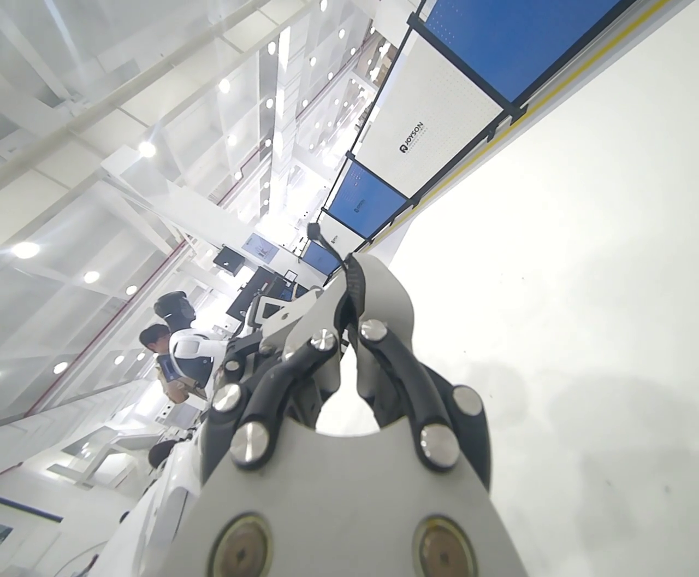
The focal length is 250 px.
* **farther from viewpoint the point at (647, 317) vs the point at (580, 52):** The point at (580, 52)
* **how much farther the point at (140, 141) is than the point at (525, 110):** 1.2 meters
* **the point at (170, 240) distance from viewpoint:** 4.4 meters
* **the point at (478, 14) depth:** 1.6 meters
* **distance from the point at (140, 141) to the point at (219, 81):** 1.3 meters
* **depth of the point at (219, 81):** 3.3 meters
